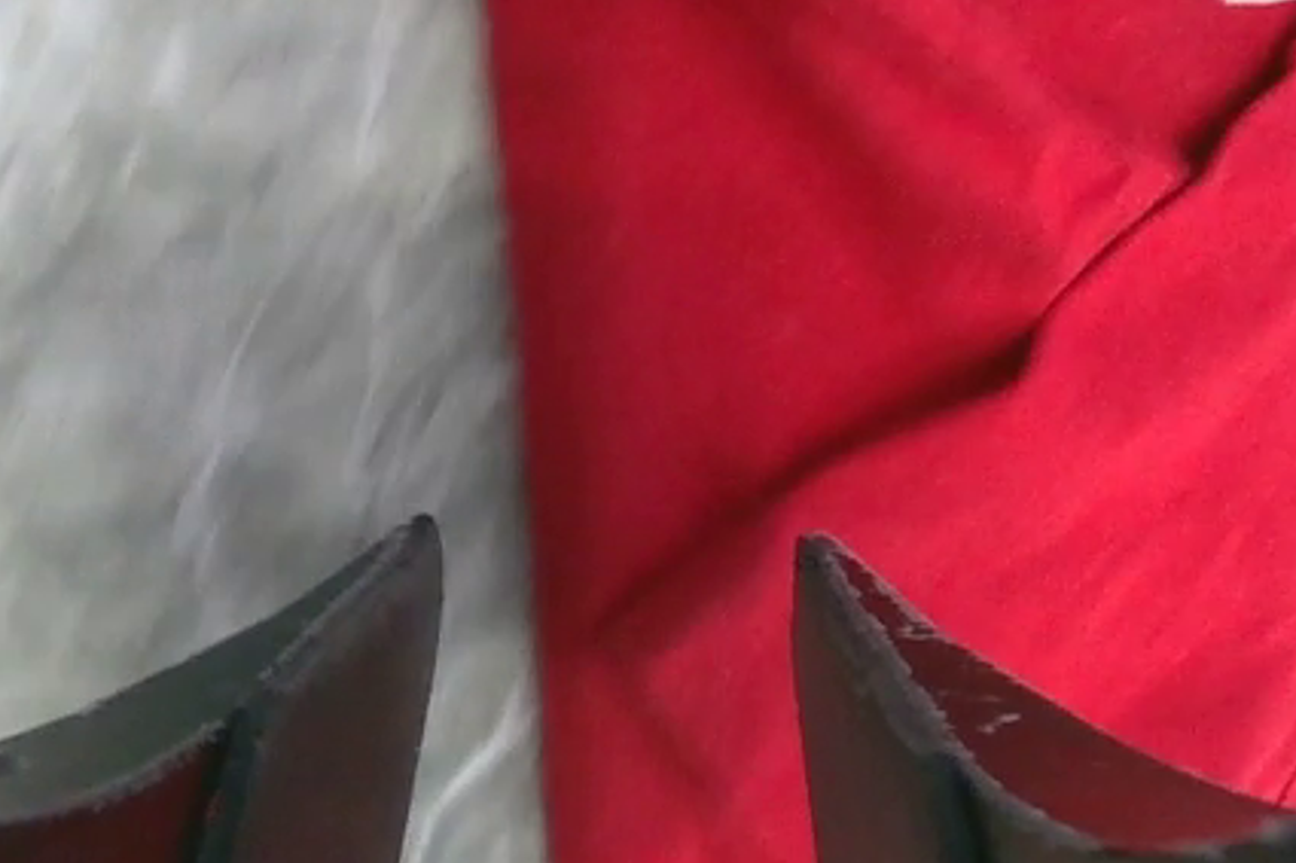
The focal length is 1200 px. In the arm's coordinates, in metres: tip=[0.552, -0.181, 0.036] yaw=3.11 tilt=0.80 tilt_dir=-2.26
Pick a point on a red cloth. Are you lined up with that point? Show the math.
Red cloth: pixel (952, 245)
Spot straight below the gripper: (558, 518)
Error right in the picture: about 0.065 m
Error up in the picture: about 0.033 m
Picture right, in the arm's axes = (cos(yaw), sin(yaw)) = (cos(3.11), sin(3.11)) = (-1.000, 0.032)
Picture up, in the arm's axes = (-sin(yaw), cos(yaw)) = (-0.032, -1.000)
Move = error right * picture right + error up * picture up = 0.065 * (-1.000, 0.032) + 0.033 * (-0.032, -1.000) = (-0.066, -0.031) m
Goal = tip + move = (0.552, -0.181) + (-0.066, -0.031) = (0.486, -0.212) m
Length of the move = sqrt((-0.066)^2 + (-0.031)^2) = 0.073 m
Lined up (within 0.02 m)? 0.073 >= 0.02, so no
